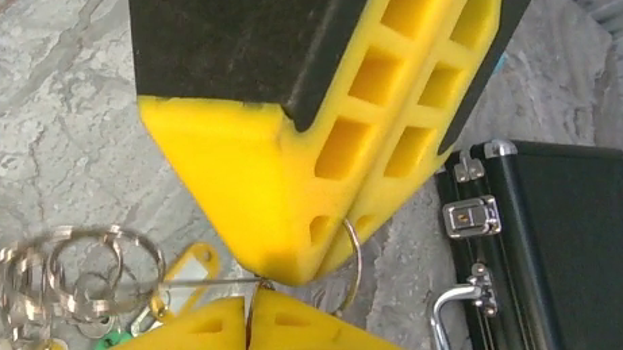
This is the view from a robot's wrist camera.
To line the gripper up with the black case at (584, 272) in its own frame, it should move 242 mm to the right and 180 mm down.
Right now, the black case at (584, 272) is 373 mm from the gripper tips.
